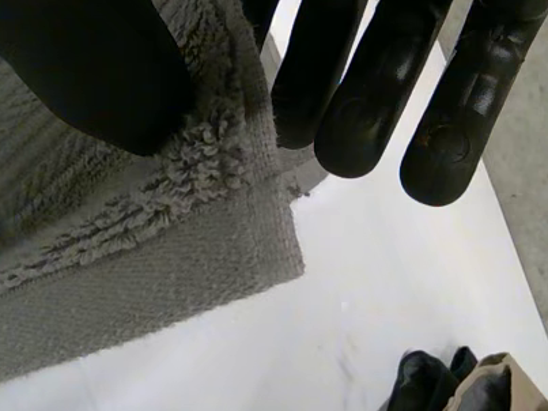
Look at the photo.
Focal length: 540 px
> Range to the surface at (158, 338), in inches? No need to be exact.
Approximately 10 in.
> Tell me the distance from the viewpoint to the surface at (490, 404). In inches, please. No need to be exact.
Approximately 12 in.
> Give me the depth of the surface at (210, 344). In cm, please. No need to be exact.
Approximately 26 cm.
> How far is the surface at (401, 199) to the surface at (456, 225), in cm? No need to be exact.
Approximately 10 cm.
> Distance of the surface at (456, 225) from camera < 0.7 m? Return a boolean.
True
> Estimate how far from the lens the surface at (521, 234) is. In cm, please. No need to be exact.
Approximately 63 cm.
